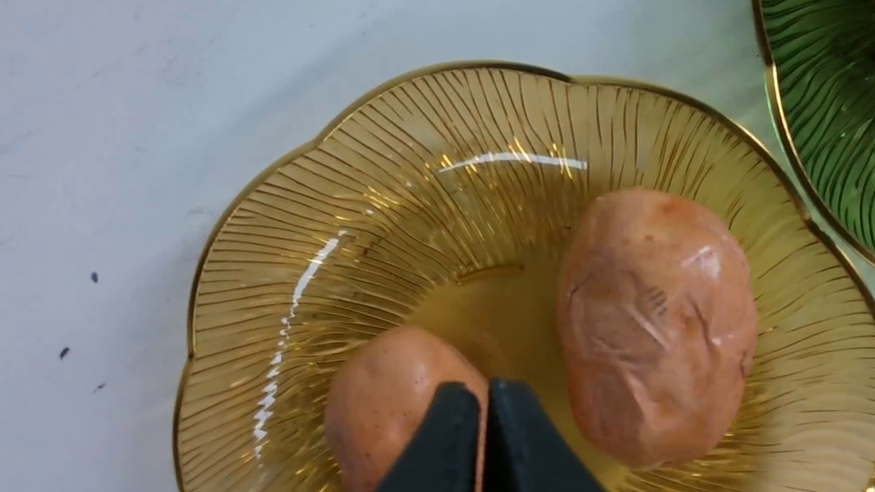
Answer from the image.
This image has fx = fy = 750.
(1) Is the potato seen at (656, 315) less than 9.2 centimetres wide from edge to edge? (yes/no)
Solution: Yes.
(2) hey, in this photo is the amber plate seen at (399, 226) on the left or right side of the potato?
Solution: Left.
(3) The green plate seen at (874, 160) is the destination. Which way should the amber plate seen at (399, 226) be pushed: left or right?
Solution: Right.
